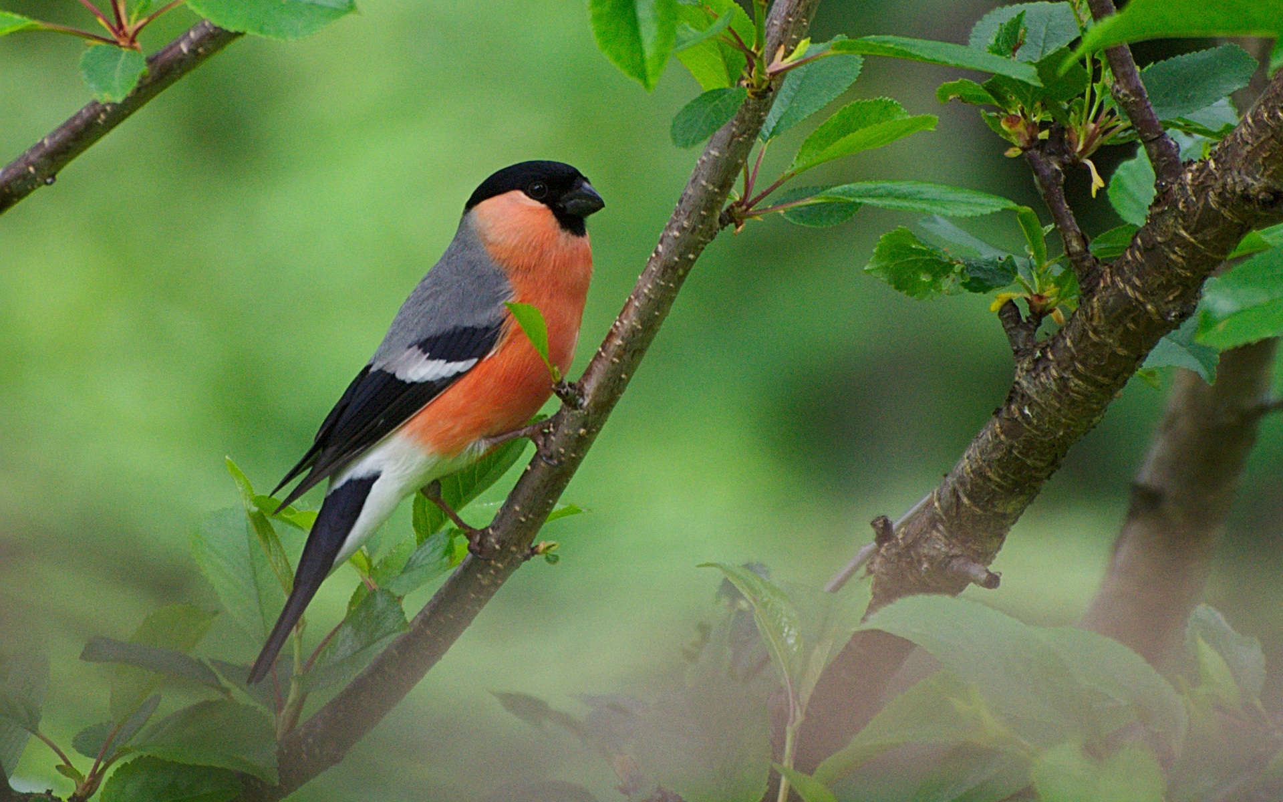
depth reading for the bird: 45.5 centimeters
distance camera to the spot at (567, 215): 49.6 centimeters
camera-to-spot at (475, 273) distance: 48.4 centimeters
